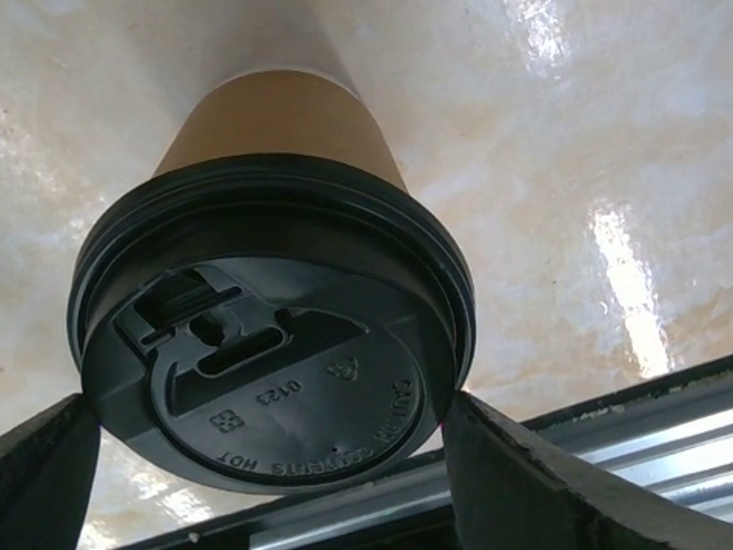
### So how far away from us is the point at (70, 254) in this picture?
23.5 centimeters

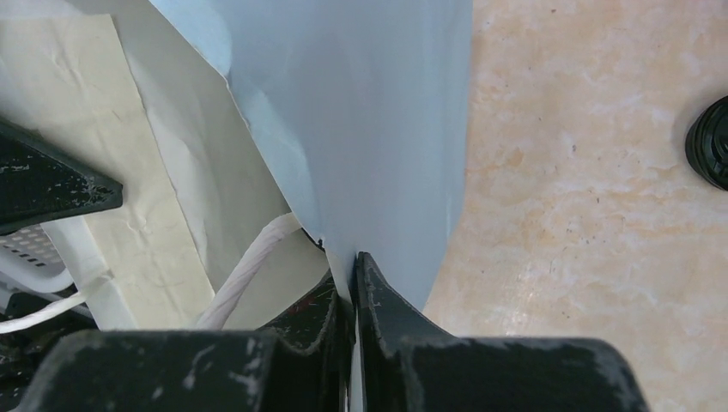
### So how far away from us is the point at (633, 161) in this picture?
36.1 centimeters

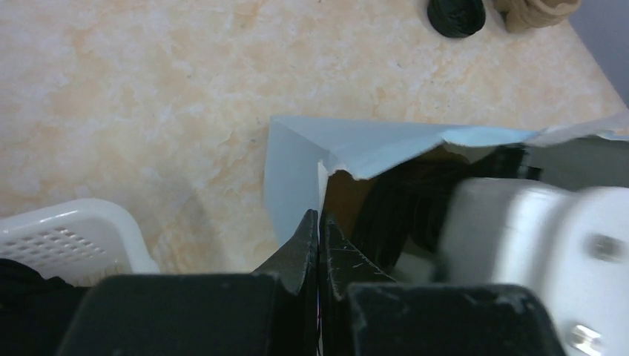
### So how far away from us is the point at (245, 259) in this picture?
35.3 centimeters

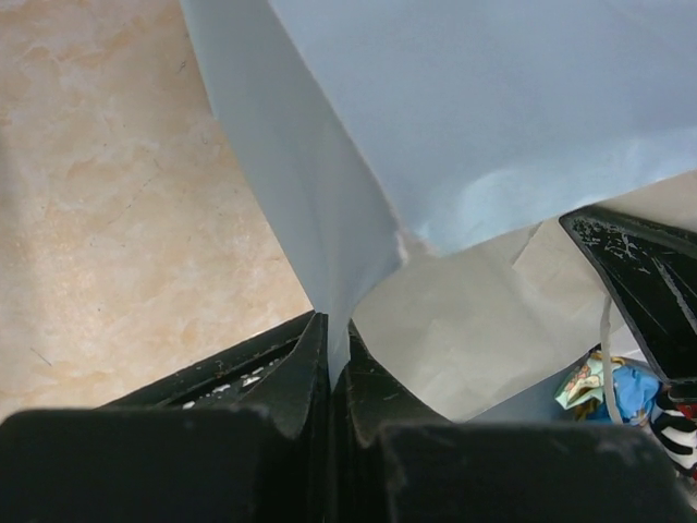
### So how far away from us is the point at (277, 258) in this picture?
41.6 centimeters

